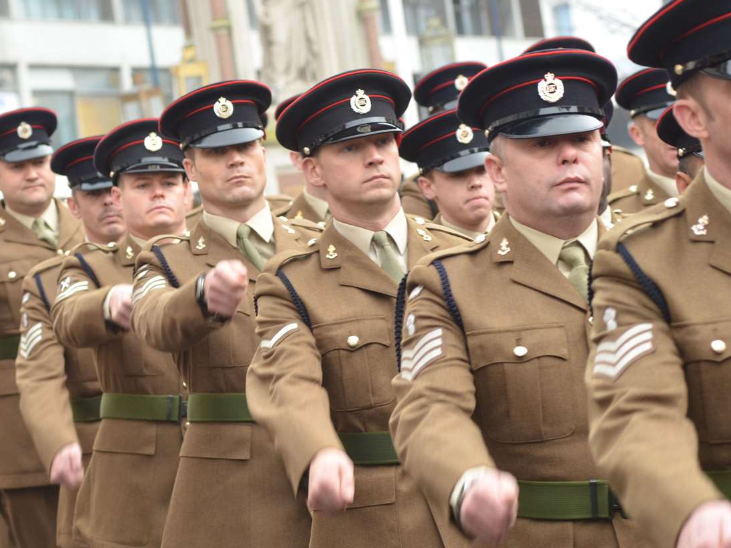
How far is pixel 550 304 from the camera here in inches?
173

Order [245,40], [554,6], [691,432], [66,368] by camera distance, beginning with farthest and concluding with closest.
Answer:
1. [554,6]
2. [245,40]
3. [66,368]
4. [691,432]

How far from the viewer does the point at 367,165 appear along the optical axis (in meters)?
5.48

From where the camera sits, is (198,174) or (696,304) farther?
(198,174)

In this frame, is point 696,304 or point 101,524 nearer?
point 696,304

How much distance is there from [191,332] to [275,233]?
972mm

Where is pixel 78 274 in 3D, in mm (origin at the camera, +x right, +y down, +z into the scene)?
(-1344, 2, 7277)

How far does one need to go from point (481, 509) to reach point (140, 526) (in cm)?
346

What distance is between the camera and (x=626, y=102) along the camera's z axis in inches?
310

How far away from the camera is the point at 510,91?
455 centimetres

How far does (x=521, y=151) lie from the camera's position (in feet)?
14.8

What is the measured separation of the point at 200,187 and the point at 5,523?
15.4ft

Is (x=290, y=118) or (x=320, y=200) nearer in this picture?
(x=290, y=118)

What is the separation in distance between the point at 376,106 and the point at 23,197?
3890 millimetres

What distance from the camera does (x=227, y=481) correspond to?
5898mm

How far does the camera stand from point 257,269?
20.0ft

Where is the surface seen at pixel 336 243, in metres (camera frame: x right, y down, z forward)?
(-0.10, -0.11, 5.35)

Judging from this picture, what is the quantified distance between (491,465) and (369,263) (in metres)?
1.55

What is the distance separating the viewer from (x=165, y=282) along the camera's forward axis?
239 inches

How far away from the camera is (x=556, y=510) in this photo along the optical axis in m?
4.28

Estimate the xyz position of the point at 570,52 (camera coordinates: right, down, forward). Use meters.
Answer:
(0.59, -0.64, 4.54)

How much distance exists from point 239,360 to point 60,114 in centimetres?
4132

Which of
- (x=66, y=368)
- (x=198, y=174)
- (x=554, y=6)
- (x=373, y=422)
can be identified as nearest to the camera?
(x=373, y=422)
